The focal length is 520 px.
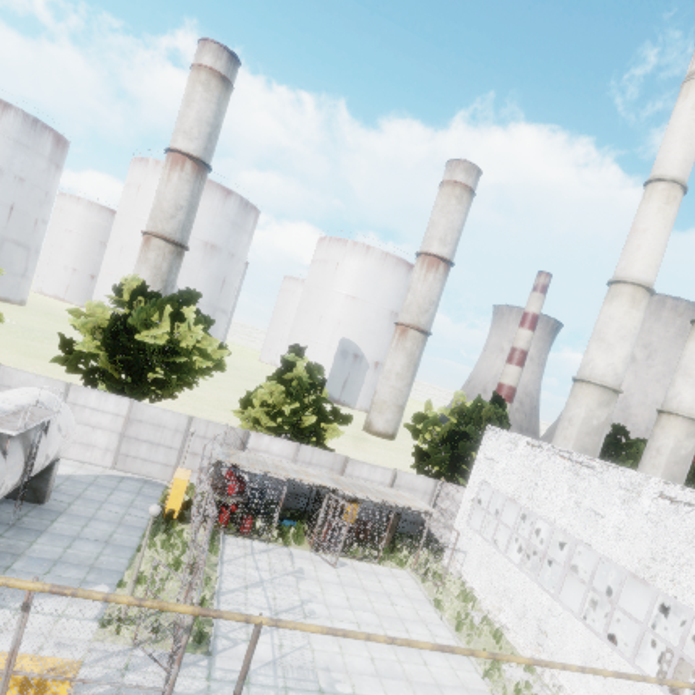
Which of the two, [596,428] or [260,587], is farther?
[596,428]

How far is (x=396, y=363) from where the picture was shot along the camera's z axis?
7657 centimetres

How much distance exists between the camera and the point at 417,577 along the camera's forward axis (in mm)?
23614

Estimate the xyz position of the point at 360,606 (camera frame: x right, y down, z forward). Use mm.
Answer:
(506, 10056, 18922)

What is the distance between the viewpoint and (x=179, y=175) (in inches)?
2797

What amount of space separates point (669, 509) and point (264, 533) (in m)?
16.3

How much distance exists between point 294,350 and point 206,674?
66.6 feet

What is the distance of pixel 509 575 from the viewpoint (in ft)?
68.3

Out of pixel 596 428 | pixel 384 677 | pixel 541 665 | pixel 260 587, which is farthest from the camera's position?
pixel 596 428

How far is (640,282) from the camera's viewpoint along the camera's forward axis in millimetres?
29253

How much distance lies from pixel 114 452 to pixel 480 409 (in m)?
22.0

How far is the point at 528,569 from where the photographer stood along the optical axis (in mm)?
27653

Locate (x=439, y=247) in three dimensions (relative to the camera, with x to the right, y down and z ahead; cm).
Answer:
(1372, -1411, 7704)

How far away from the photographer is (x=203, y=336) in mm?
31592

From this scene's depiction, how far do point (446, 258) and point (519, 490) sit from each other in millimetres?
58185

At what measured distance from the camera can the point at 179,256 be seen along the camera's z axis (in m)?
72.4

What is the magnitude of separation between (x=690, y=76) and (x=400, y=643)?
1416 inches

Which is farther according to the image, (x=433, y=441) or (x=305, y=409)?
(x=433, y=441)

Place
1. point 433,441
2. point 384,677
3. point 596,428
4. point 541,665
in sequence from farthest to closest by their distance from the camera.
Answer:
point 433,441
point 596,428
point 384,677
point 541,665

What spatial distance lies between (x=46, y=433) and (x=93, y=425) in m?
8.41

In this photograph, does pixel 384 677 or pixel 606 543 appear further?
pixel 606 543

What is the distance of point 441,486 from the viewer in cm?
3046

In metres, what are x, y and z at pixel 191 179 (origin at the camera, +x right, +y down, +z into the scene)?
(-19.49, -20.87, 71.73)
